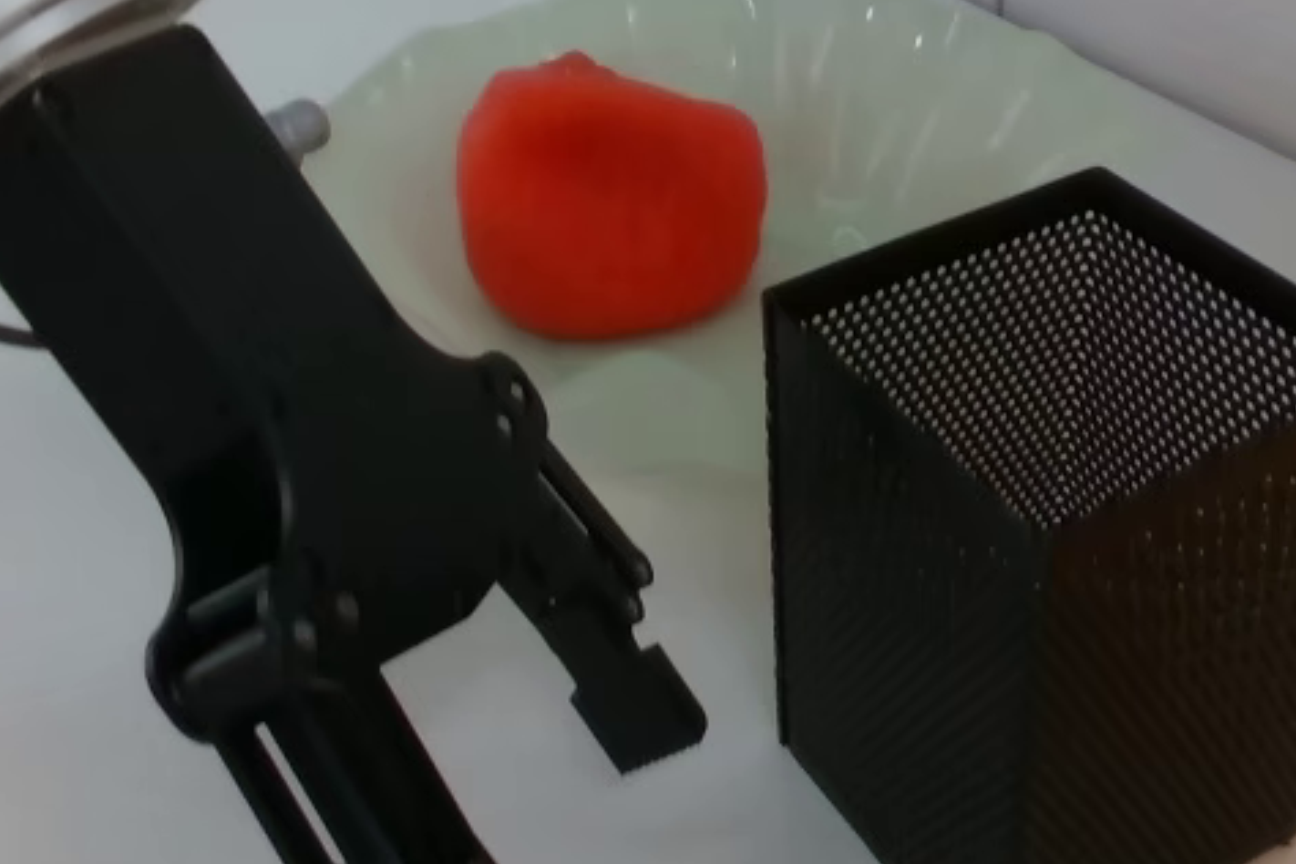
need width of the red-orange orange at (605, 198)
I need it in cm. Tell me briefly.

Just about 8.2 centimetres.

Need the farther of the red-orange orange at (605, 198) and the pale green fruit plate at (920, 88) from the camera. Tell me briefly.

the pale green fruit plate

